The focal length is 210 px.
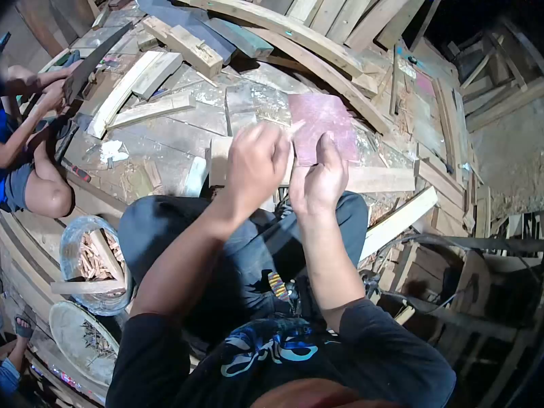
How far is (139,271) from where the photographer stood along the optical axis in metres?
0.270

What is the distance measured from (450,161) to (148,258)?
1.555 metres

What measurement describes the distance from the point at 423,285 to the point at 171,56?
1.585 m

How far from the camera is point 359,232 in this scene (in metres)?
0.498

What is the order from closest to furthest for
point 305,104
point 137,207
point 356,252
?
point 305,104 < point 137,207 < point 356,252

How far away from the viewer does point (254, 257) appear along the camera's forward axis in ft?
1.640

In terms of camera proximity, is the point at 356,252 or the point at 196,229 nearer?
the point at 196,229

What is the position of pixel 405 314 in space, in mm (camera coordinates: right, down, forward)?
(504, 415, 581)

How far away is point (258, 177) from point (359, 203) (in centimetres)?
34.3

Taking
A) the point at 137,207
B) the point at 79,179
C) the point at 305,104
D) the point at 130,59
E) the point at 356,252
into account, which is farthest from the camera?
the point at 130,59

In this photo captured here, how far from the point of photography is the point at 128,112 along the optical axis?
62.6 cm

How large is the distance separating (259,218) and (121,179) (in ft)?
1.788

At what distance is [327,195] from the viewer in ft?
0.816

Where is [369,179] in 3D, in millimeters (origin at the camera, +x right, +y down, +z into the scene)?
(415, -100, 809)

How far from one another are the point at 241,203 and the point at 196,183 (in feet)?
1.437

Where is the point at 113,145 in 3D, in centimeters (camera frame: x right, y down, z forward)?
(-61.8, -22.8, 61.4)

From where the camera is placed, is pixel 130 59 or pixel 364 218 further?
pixel 130 59

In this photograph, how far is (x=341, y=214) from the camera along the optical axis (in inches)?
19.12

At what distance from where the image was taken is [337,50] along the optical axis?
2.176 feet

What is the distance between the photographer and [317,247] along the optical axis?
290mm

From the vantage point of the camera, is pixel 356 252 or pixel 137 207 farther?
pixel 356 252

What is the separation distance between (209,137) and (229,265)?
0.468 metres

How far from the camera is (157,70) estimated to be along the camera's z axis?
0.624 m
